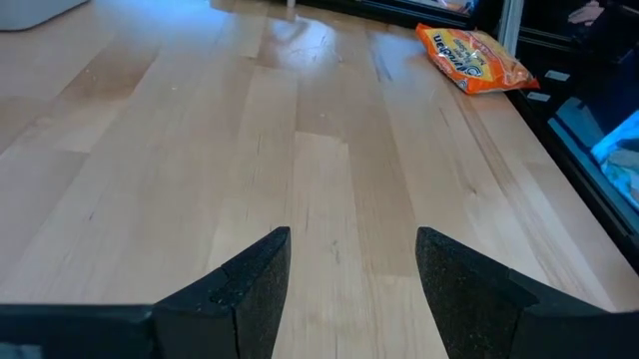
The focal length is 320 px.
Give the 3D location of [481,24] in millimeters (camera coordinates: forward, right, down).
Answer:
(528, 263, -261)

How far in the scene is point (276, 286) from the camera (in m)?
0.084

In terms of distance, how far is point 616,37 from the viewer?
0.558 m

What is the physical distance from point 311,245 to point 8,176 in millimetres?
193

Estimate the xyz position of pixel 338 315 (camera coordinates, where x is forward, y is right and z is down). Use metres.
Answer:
(0.185, 0.009, 0.076)

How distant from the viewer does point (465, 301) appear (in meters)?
0.075

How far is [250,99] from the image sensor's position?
305mm

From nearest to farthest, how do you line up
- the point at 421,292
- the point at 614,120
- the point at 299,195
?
1. the point at 421,292
2. the point at 299,195
3. the point at 614,120

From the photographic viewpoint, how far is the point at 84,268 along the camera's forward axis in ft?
0.563

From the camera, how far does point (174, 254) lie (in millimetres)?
188

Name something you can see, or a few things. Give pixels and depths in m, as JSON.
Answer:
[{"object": "table", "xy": [339, 160], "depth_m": 0.275}]

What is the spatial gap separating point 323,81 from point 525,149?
23.5cm

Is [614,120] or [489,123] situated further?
[614,120]

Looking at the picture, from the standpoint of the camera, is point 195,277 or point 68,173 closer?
point 195,277

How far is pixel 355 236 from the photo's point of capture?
0.738 ft

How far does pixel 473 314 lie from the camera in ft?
0.236

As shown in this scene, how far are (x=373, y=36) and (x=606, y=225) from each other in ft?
1.194

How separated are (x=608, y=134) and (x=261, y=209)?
2880mm
